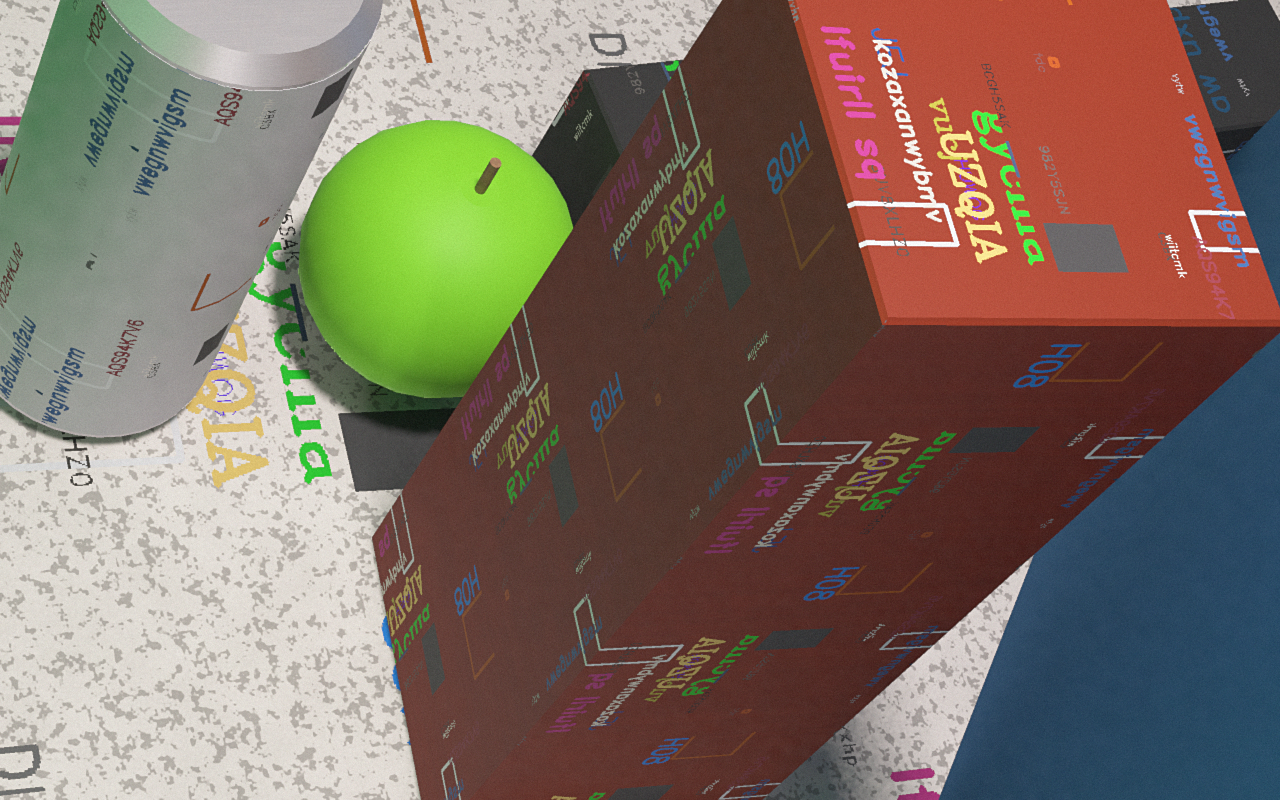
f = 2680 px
Distance from camera: which is greater, point column 73, row 134 or point column 1122, row 171?
A: point column 73, row 134
B: point column 1122, row 171

A

distance from camera to point column 362, row 197?
A: 55.6 centimeters
B: 110.9 centimeters

A

Depth to point column 363, row 84, please.
A: 63.2 centimeters
B: 40.0 centimeters
C: 157.4 centimeters
D: 99.7 centimeters

A

